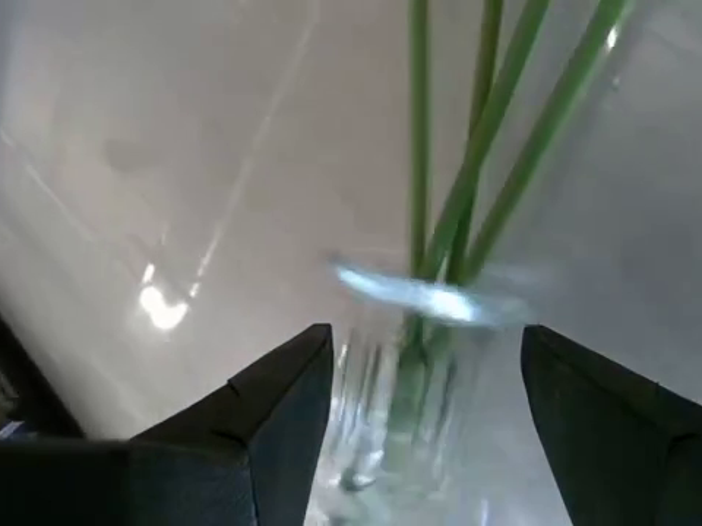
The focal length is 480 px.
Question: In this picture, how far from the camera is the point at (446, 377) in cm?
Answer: Approx. 13.9 cm

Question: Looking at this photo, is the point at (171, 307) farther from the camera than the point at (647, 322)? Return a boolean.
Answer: True

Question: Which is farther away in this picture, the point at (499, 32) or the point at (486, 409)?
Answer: The point at (486, 409)

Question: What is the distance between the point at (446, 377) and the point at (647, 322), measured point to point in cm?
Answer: Approx. 5.7 cm

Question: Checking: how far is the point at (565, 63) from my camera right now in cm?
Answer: Approx. 10.6 cm

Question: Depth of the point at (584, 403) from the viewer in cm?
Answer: Approx. 7.5 cm

